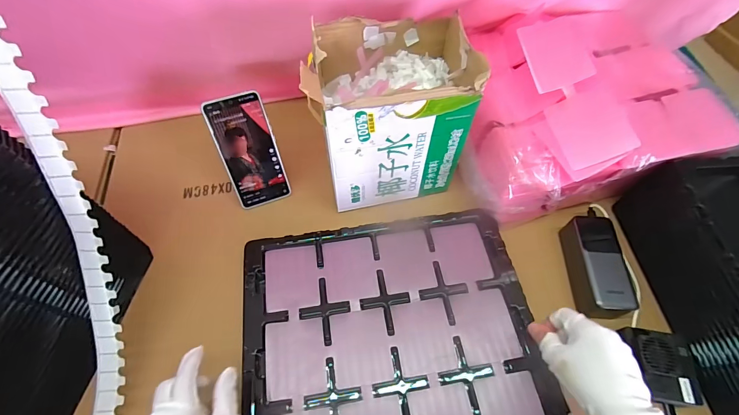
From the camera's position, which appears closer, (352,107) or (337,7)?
(352,107)

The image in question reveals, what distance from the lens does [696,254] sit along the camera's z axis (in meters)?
0.433

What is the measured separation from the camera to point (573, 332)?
0.383m

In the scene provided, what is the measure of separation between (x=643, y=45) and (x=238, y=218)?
0.711 m

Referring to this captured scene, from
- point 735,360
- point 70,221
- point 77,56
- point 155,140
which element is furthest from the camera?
point 155,140

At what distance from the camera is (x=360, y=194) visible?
523 millimetres

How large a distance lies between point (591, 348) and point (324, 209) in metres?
0.440

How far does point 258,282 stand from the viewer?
49.0cm

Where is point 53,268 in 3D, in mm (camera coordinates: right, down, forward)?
(-316, 61, 356)

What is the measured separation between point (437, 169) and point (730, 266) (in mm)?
346

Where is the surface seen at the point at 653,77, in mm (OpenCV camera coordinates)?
(413, -190, 516)

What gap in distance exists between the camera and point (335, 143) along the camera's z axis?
418 mm

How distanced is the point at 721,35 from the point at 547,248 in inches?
91.00

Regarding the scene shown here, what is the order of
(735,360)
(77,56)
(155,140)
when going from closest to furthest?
(735,360)
(77,56)
(155,140)

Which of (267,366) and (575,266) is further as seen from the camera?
(575,266)

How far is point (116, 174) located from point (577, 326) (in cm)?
69.3

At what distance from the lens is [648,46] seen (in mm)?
544

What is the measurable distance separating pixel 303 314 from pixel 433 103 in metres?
0.311

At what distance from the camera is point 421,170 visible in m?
0.504

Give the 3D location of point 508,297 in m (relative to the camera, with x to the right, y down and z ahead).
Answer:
(0.189, 0.123, 0.484)

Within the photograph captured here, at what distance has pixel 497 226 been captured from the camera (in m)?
0.533

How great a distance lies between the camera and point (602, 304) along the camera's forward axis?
0.438 meters

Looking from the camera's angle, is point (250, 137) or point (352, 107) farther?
point (250, 137)
